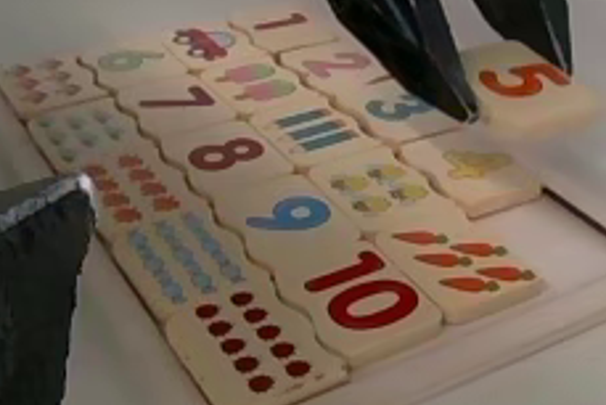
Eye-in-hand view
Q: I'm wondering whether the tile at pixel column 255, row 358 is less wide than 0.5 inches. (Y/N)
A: N
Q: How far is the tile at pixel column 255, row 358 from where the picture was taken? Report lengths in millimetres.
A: roughly 219 millimetres
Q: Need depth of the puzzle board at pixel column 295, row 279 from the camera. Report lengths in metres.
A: roughly 0.242 metres
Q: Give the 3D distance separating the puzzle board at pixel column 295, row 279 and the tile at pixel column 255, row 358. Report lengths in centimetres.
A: roughly 2.8 centimetres
